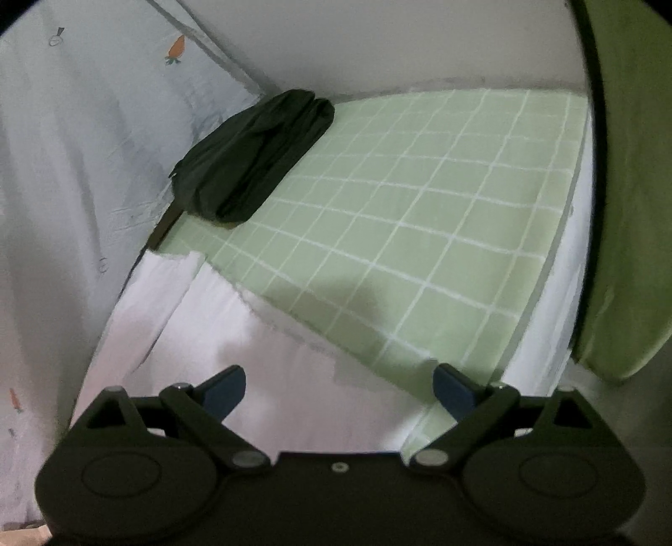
Input: What is the depth value of the point at x=305, y=257?
Output: 10.2 inches
Input: Quick one: depth of the point at x=437, y=430?
Output: 5.4 inches
Input: Could you estimate how far the point at x=405, y=132 is from the camera?
Output: 10.8 inches
Input: Depth reading at the point at x=453, y=267?
Output: 7.0 inches
Input: How far off is the point at x=298, y=135 from the point at x=453, y=267?
Output: 11.0 inches
